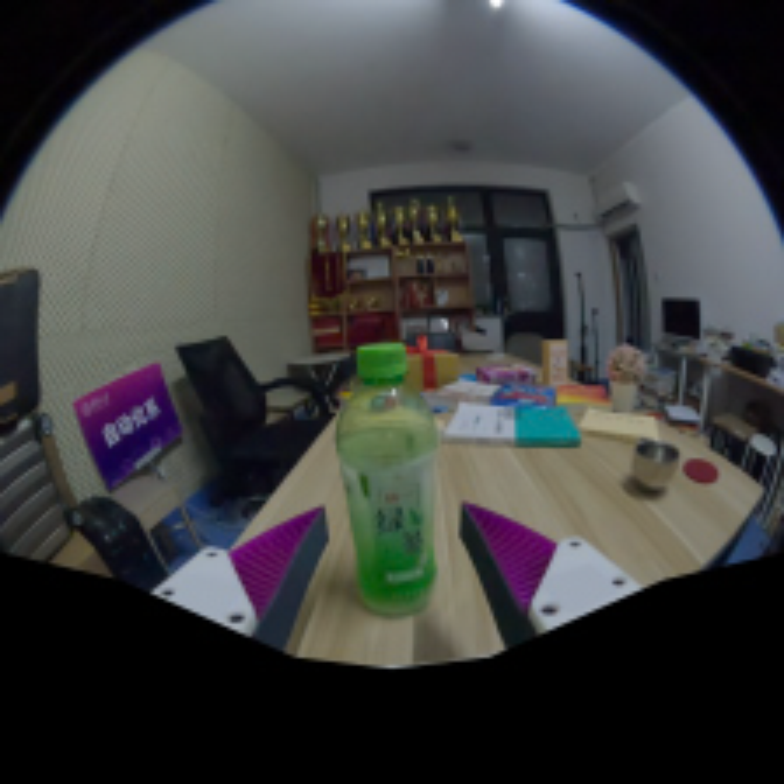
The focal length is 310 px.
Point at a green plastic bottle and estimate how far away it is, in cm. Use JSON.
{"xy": [386, 435], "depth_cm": 16.3}
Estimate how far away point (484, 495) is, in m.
0.375
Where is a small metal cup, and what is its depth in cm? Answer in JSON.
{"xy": [645, 470], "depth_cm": 28.1}
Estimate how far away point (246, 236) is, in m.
1.929
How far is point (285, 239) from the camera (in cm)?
256.3
